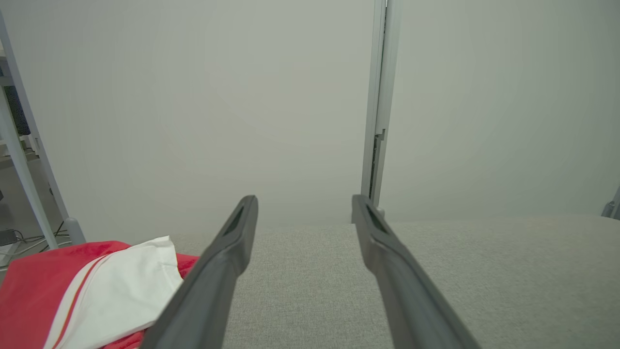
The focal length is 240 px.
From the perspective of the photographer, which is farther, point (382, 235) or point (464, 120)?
point (464, 120)

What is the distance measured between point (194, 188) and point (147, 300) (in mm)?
569

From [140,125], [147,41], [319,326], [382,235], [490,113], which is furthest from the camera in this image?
[490,113]

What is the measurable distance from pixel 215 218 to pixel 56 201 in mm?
495

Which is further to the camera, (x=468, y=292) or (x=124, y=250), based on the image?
(x=468, y=292)

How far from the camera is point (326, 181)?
0.760 meters

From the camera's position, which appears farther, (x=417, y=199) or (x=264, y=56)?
(x=417, y=199)

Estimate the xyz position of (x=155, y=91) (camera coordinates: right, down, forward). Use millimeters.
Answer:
(-424, -259, 635)

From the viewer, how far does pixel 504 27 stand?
2.130ft

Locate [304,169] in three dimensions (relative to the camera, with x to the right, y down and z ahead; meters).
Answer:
(-0.019, -0.051, 0.741)

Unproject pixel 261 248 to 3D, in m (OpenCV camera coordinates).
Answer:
(-0.080, 0.102, 0.386)

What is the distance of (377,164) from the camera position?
0.760 m

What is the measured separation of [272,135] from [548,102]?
888mm

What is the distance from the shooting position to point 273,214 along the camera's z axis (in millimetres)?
782

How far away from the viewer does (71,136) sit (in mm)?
651

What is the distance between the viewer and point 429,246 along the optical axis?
1.259 ft

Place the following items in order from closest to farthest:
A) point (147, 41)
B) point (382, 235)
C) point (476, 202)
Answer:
point (382, 235) < point (147, 41) < point (476, 202)

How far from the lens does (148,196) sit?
2.388ft

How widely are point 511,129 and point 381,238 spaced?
0.939m

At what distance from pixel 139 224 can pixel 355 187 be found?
0.714 m

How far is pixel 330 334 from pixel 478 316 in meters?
0.167

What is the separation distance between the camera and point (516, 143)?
76.5cm

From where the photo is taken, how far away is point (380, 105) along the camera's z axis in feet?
2.299
